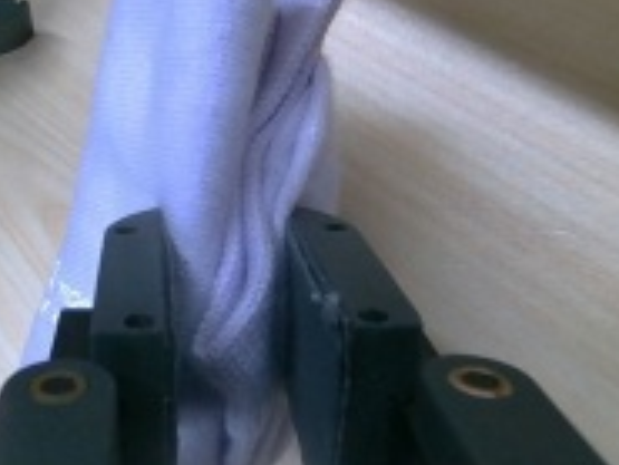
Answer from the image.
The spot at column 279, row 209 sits 10.2 centimetres from the camera.
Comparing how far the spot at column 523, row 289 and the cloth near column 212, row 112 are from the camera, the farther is the spot at column 523, row 289.
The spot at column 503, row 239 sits 14.2 centimetres from the camera.
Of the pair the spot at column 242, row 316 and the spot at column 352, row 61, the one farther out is the spot at column 352, row 61.
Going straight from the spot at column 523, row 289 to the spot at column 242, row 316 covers 6.4 centimetres.
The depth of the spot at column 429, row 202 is 14.8 centimetres.
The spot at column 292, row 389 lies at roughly 9.6 centimetres from the camera.
